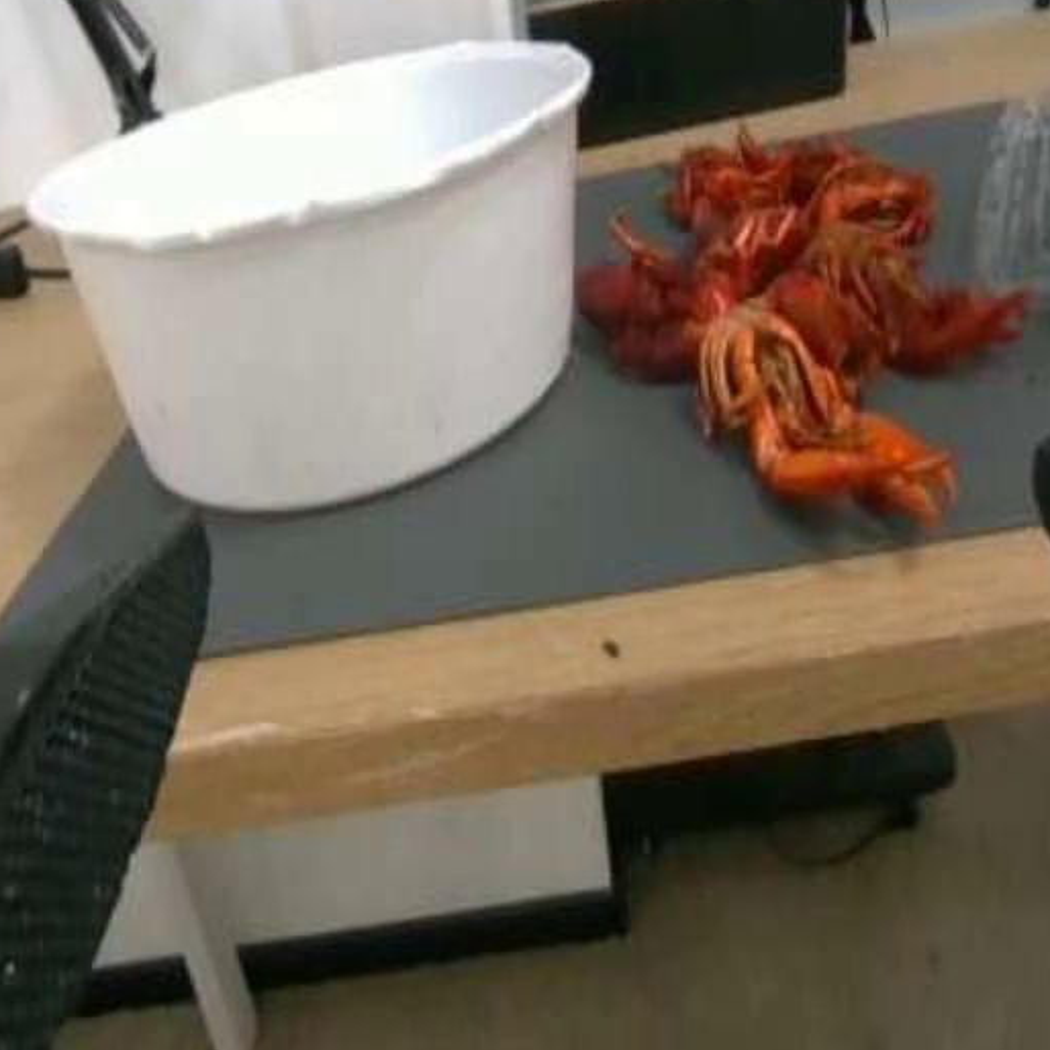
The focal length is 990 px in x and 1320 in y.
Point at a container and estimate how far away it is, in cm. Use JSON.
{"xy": [325, 262], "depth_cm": 31.6}
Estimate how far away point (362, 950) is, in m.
1.171
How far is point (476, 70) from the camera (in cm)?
48.1
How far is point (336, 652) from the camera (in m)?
0.295
